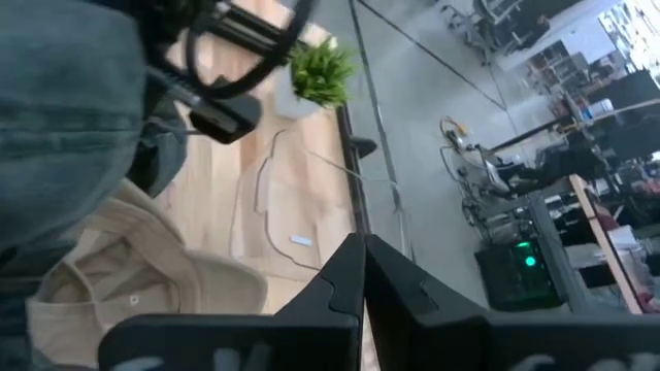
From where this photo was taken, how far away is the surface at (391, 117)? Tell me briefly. 2.68 meters, roughly.
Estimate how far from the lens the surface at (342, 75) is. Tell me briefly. I'd estimate 0.52 meters.
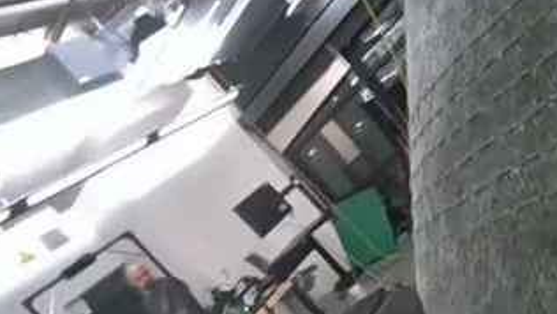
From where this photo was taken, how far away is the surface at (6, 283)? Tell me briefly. 3.83 meters, roughly.
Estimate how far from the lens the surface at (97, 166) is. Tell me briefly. I'd estimate 4.41 meters.
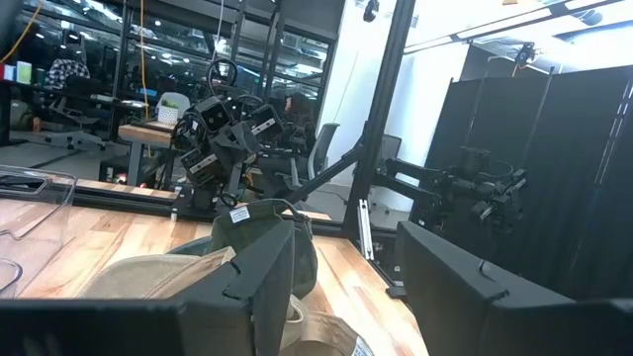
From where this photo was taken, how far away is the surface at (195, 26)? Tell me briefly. 3.73 meters, roughly.
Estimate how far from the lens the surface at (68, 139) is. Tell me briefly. I'd estimate 3.80 meters.
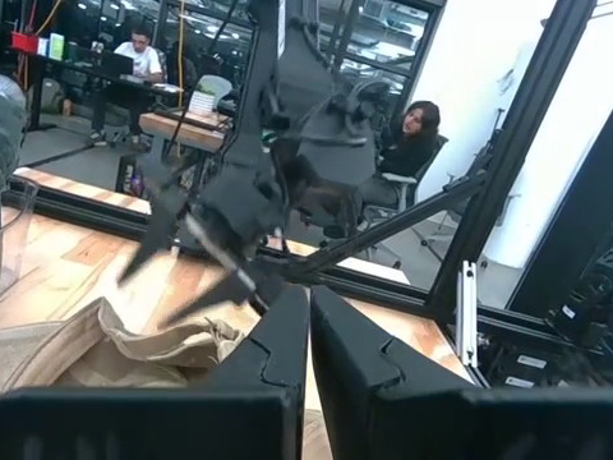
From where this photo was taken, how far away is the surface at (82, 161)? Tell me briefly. 3.35 meters, roughly.
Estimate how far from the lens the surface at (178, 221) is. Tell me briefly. I'd estimate 0.34 meters.
